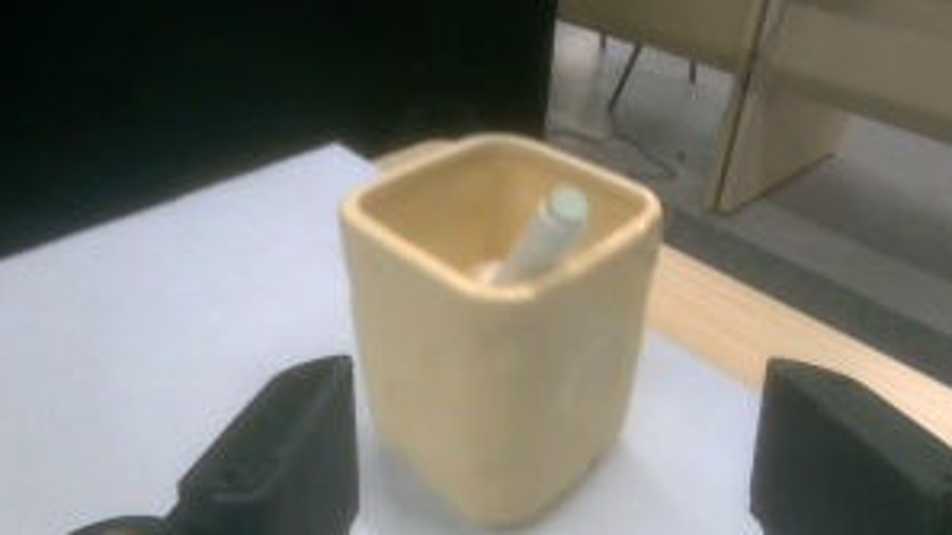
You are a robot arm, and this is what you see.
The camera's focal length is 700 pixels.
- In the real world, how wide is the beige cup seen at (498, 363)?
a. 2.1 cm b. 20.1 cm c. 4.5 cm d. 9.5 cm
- d.
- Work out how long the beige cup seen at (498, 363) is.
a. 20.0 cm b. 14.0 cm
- b.
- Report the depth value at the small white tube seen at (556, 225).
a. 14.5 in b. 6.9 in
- b.
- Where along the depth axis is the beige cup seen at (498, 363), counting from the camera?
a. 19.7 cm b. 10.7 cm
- a.
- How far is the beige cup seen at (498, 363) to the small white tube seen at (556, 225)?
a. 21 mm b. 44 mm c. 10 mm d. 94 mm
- b.
